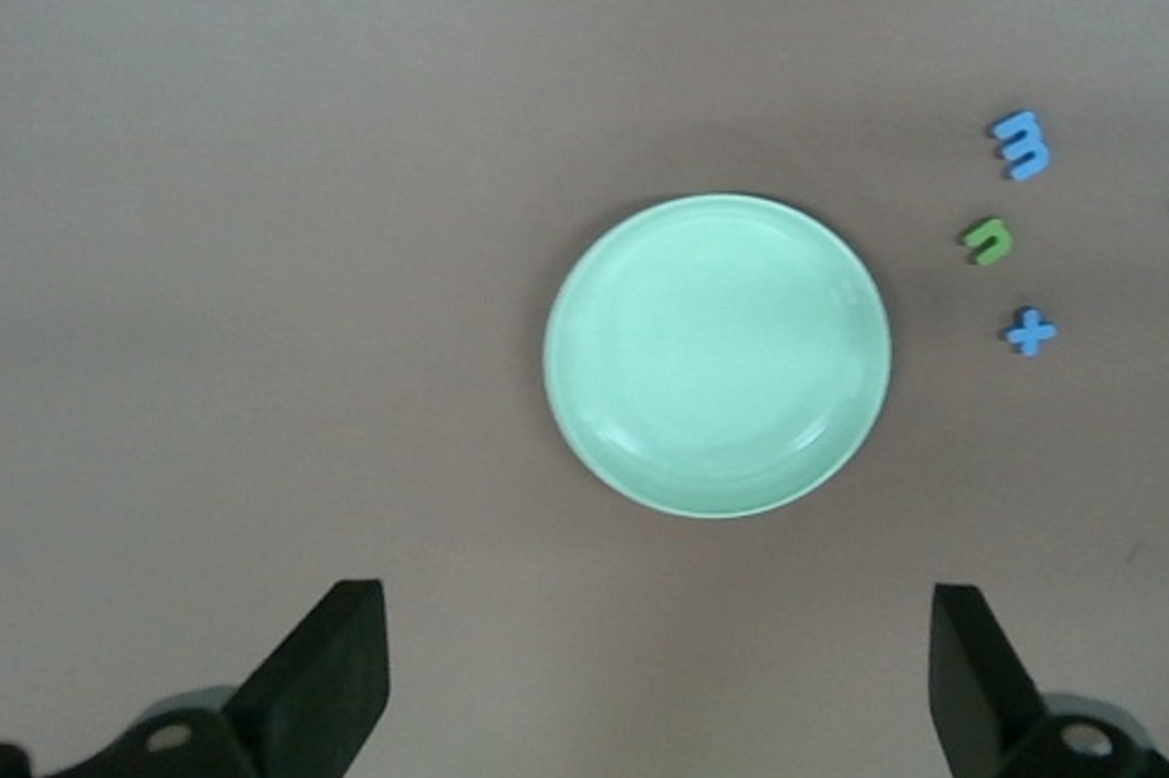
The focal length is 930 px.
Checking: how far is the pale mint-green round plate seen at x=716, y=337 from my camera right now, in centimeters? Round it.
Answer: 56 cm
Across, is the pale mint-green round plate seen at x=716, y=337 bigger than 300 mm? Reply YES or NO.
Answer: NO
